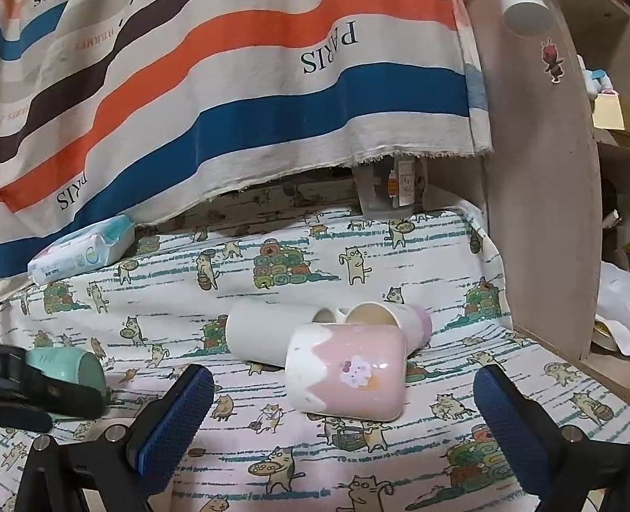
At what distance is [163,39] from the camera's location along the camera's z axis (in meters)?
0.35

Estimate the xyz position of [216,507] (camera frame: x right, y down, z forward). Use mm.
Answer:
(-76, 175, 160)

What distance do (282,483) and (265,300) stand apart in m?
0.26

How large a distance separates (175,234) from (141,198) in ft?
0.29

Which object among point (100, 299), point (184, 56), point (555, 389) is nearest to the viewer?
point (555, 389)

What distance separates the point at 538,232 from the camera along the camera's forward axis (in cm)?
30.1

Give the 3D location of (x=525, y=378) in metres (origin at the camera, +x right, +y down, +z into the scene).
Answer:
(0.211, 0.123, 0.245)

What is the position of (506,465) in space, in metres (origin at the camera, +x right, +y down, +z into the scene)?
(0.135, 0.150, 0.154)

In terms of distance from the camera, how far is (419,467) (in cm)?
18.1

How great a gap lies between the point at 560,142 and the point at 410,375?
0.30 m

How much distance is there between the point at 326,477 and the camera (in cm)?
18.4

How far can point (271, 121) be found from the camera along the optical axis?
1.216 ft

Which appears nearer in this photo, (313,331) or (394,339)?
(394,339)

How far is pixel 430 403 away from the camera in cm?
25.2

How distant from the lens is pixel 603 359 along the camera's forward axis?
0.717 ft

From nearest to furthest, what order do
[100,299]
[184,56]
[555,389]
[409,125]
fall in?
[555,389], [409,125], [184,56], [100,299]

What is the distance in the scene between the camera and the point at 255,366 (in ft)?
1.21

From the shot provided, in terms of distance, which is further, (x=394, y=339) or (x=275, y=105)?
(x=275, y=105)

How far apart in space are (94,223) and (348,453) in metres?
0.56

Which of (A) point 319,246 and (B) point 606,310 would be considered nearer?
(B) point 606,310

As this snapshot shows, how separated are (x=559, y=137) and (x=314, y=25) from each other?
1.162ft

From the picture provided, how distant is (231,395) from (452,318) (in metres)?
0.32

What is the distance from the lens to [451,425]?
21.6 centimetres
